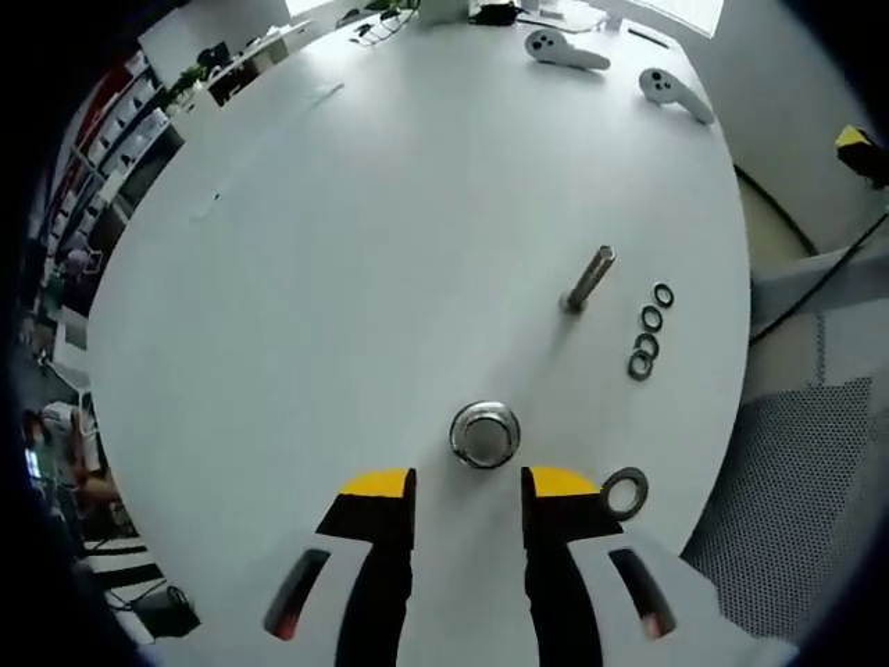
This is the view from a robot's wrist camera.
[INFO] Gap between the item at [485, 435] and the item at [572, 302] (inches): 2.8
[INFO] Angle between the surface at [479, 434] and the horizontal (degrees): 7
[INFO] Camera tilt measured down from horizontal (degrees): 72
